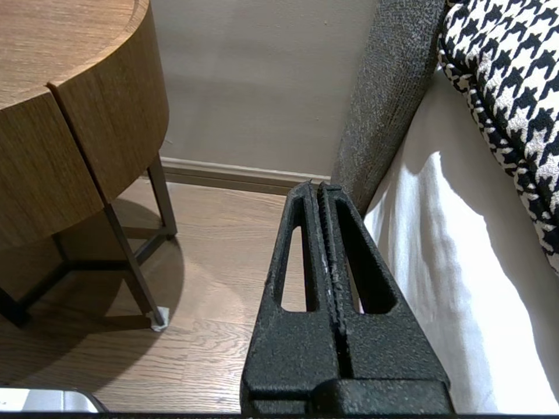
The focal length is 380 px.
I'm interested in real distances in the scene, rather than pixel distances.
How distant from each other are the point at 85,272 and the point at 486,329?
81.3 centimetres

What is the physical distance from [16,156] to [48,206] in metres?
0.07

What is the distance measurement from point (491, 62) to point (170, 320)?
70.0 cm

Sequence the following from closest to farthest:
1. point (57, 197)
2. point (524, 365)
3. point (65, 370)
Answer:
point (524, 365), point (57, 197), point (65, 370)

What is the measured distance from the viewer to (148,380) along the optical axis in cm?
67.5

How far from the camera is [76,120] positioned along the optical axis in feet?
1.11

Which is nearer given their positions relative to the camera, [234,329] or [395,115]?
[395,115]

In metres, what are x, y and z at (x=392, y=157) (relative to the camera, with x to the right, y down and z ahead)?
(0.156, -0.072, 0.523)

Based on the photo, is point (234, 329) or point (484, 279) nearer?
point (484, 279)

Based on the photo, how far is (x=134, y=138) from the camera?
41.4 cm

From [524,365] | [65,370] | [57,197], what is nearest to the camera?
[524,365]

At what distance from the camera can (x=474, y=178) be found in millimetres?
330

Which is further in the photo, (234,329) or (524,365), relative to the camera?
(234,329)

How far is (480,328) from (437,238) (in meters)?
0.10

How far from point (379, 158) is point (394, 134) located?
47mm

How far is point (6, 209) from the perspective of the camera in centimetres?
34.1

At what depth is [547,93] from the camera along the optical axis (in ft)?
0.84

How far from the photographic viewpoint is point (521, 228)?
27.4 centimetres

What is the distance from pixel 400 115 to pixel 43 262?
78.5 cm

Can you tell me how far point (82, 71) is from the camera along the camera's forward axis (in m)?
0.33

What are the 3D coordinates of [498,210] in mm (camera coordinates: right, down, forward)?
(172, 1, 295)

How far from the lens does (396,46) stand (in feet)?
1.43

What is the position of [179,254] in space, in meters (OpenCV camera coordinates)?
(-0.239, 0.105, 0.884)
